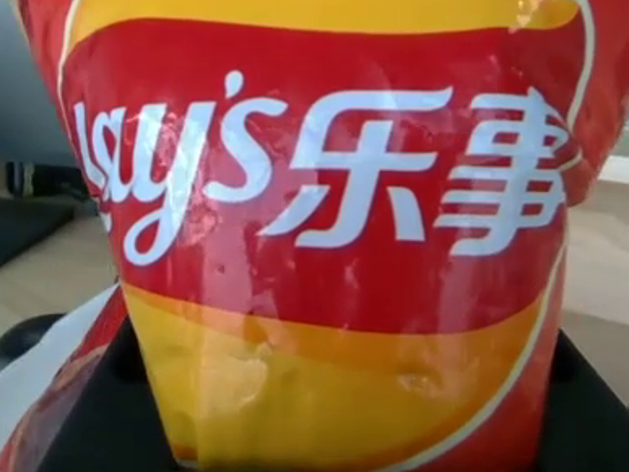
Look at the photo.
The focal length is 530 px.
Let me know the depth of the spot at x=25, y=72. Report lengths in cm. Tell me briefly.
The spot at x=25, y=72 has a depth from the camera of 45.7 centimeters.
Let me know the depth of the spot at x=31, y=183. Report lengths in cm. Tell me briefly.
The spot at x=31, y=183 has a depth from the camera of 64.7 centimeters.
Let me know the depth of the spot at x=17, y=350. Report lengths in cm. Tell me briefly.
The spot at x=17, y=350 has a depth from the camera of 32.6 centimeters.
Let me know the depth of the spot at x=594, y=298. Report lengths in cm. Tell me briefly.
The spot at x=594, y=298 has a depth from the camera of 44.6 centimeters.
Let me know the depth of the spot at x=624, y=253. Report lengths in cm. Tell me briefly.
The spot at x=624, y=253 has a depth from the camera of 42.2 centimeters.
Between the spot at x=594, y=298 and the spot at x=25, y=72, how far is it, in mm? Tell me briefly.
Straight-line distance, the spot at x=25, y=72 to the spot at x=594, y=298: 521 millimeters.
